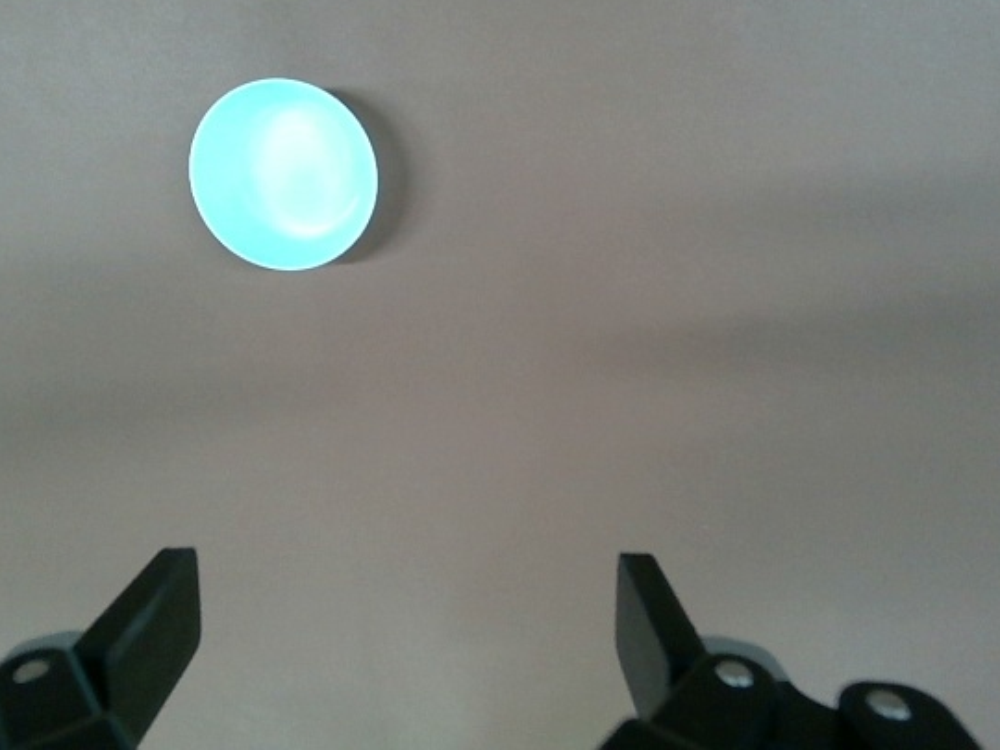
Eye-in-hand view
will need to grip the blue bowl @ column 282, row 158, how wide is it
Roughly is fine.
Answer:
0.12 metres
